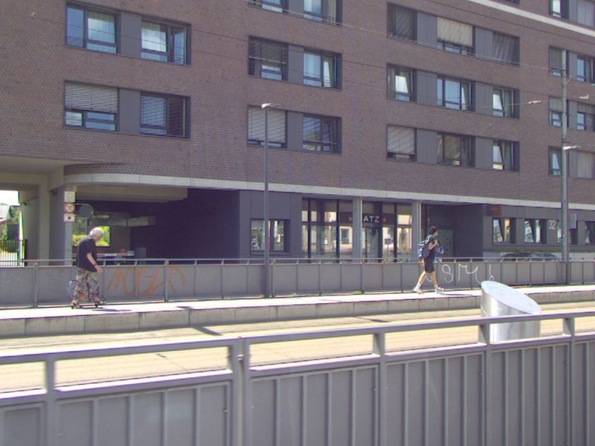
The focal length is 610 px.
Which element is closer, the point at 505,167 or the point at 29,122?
the point at 29,122

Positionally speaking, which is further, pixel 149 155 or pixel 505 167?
pixel 505 167

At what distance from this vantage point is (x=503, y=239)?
34.6m

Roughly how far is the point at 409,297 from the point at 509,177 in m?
22.4

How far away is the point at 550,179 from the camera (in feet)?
121

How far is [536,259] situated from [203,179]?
12.9 meters

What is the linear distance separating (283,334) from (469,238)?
2581cm

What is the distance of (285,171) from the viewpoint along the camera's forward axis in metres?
26.9

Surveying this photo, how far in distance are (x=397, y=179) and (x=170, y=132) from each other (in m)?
11.8

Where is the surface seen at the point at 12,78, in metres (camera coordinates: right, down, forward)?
(-10.03, -4.90, 20.97)

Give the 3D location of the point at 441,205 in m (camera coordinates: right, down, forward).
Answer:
(8.14, -0.97, 34.78)

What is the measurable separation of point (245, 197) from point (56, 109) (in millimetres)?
8325

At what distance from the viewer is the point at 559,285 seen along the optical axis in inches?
709

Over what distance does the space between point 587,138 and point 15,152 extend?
1319 inches

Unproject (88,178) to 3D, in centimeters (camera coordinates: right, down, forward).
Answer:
(-807, -166, 2313)

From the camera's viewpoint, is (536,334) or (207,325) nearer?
(536,334)

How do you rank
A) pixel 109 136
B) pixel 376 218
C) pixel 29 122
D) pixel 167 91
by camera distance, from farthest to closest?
pixel 376 218
pixel 167 91
pixel 109 136
pixel 29 122

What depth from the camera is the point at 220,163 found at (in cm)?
2521

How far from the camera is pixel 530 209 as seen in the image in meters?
36.0

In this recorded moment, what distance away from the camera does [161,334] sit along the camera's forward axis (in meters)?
10.2

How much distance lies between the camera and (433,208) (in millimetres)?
34616

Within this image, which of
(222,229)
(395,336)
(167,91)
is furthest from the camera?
(222,229)

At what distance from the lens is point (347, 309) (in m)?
13.8
